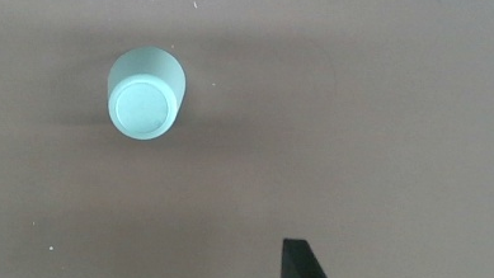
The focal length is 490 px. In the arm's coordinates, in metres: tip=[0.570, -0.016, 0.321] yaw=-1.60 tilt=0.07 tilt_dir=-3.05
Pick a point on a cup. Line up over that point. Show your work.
Cup: at (144, 94)
Spot straight below the gripper: (155, 90)
Error right in the picture ≈ -0.009 m
Error up in the picture ≈ -0.002 m
Picture right, in the arm's axes = (cos(yaw), sin(yaw)) = (cos(-1.60), sin(-1.60)) = (-0.029, -1.000)
Picture up, in the arm's axes = (-sin(yaw), cos(yaw)) = (1.000, -0.029)
Move = error right · picture right + error up · picture up = -0.009 · (-0.029, -1.000) + (-0.002) · (1.000, -0.029) = (-0.002, 0.009) m
New position = tip + move = (0.570, -0.016) + (-0.002, 0.009) = (0.568, -0.007) m
Length of the move = √((-0.002)² + 0.009²) = 0.009 m
Lined up before moving (within 0.02 m)? 0.009 < 0.02, so yes
